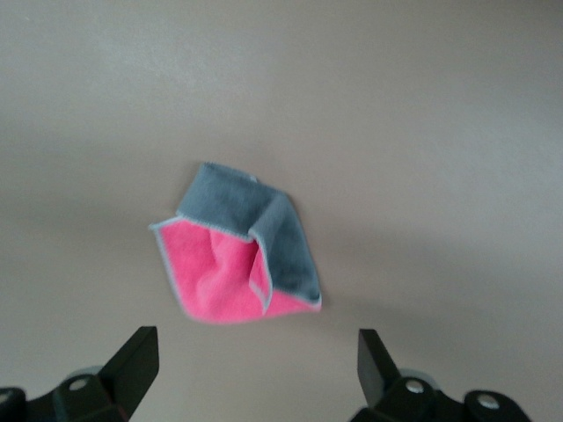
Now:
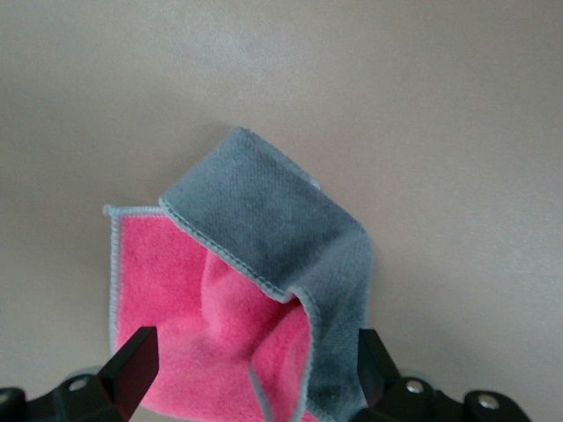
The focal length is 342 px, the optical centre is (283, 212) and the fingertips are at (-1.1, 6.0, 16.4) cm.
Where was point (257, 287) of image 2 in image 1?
[238, 239]
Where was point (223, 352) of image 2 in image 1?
[234, 279]
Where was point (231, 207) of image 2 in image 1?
[212, 203]
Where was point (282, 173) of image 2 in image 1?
[232, 179]
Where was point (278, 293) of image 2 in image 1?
[248, 238]
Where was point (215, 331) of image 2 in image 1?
[226, 269]
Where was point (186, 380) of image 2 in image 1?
[220, 301]
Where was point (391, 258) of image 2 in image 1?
[307, 204]
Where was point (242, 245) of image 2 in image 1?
[224, 220]
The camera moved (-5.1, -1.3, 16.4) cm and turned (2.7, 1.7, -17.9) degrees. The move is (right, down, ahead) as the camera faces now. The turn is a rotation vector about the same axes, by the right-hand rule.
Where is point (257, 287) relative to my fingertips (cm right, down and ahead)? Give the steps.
Match in image 1: (238, 239)
Lens distortion: small
Corrected for the turn = (238, 239) rotated by (-2.7, -1.7, 17.9) degrees = (219, 238)
Shift in y = 238 − 287 = -49 px
Pixels from centre = 238 − 212 = 26 px
Depth = (focal length × move down − pixels from centre × move ahead) / shift = (342 × (-1.3) − 26 × 16.4) / (-49) = (-444.6 − 426.4) / (-49) = -871 / (-49) = 17.8 cm
Right of the camera = (x − centre x) × depth / focal length = (257 − 283) × 17.8 / 342 = -1.4 cm
Down from the camera = (y − centre y) × depth / focal length = (287 − 212) × 17.8 / 342 = 3.9 cm
Offset = (right, down, depth) − fingertips = (-1.4, 3.9, 17.8) − (-1.1, 6.0, 16.4) = (-0.3, -2.1, 1.4) cm
Between the fingers? no
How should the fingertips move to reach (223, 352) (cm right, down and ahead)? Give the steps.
Match in image 1: (234, 279)
Lens distortion: small
Corrected for the turn = (234, 279) rotated by (-2.7, -1.7, 17.9) degrees = (202, 276)
Shift in y = 276 − 352 = -76 px
Pixels from centre = 276 − 212 = 64 px
Depth = (focal length × move down − pixels from centre × move ahead) / shift = (342 × (-1.3) − 64 × 16.4) / (-76) = (-444.6 − 1049.6) / (-76) = -1494.2 / (-76) = 19.7 cm
Right of the camera = (x − centre x) × depth / focal length = (223 − 283) × 19.7 / 342 = -3.5 cm
Down from the camera = (y − centre y) × depth / focal length = (352 − 212) × 19.7 / 342 = 8.1 cm
Offset = (right, down, depth) − fingertips = (-3.5, 8.1, 19.7) − (-1.1, 6.0, 16.4) = (-2.4, 2.1, 3.3) cm
Between the fingers? no
